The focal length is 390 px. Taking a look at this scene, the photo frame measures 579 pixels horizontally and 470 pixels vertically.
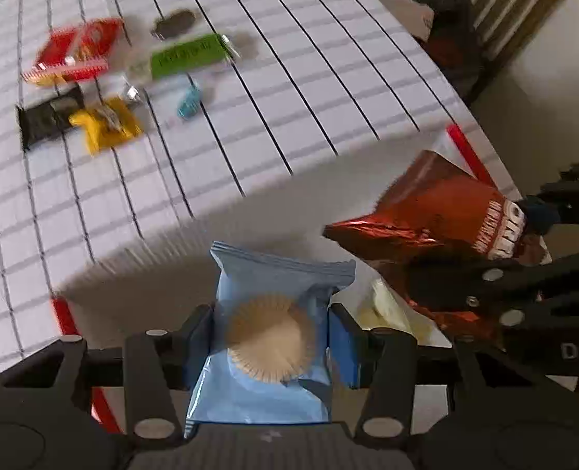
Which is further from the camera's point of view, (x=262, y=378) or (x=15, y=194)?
(x=15, y=194)

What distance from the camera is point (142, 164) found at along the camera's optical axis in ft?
1.107

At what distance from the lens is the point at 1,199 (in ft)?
1.021

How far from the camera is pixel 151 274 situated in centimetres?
24.0

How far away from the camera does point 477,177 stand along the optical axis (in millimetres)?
243

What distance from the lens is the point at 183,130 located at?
1.155 feet

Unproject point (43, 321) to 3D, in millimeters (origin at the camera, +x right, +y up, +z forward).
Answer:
(-212, -77, 284)

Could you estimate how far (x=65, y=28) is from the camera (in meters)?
0.385

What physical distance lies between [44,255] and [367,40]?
0.413m

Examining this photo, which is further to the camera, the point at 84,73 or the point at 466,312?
the point at 84,73

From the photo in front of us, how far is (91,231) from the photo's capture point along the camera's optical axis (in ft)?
1.028

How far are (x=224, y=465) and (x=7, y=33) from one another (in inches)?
23.30

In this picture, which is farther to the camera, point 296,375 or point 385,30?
point 385,30

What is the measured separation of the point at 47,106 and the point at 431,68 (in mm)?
421

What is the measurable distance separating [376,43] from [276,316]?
385 mm

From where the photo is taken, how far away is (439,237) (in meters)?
0.149

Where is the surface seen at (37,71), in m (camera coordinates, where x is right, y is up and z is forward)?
(-0.267, 0.173, 0.324)

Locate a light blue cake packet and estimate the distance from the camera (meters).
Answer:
(273,317), 0.140 meters
